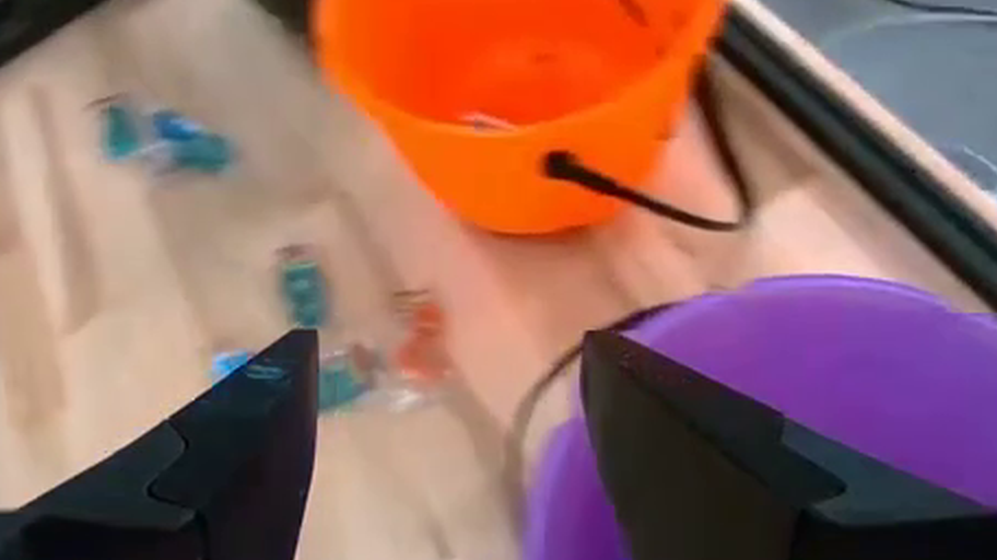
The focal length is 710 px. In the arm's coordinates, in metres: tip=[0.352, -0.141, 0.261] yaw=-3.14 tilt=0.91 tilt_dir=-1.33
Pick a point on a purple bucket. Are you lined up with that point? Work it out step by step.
Purple bucket: at (912, 379)
Spot straight below the gripper: (562, 510)
Offset right in the image ~ 0.118 m
Offset up in the image ~ 0.040 m
Image right, in the arm's axes = (cos(yaw), sin(yaw)) = (cos(-3.14), sin(-3.14)) = (-1.000, -0.002)
Image up, in the arm's axes = (-sin(yaw), cos(yaw)) = (0.002, -1.000)
Move = offset right * image right + offset up * image up = 0.118 * (-1.000, -0.002) + 0.040 * (0.002, -1.000) = (-0.118, -0.040) m
New position = tip + move = (0.352, -0.141) + (-0.118, -0.040) = (0.234, -0.181) m
Distance to move = sqrt((-0.118)**2 + (-0.040)**2) = 0.125 m
Lined up (within 0.02 m)? 0.125 >= 0.02, so no
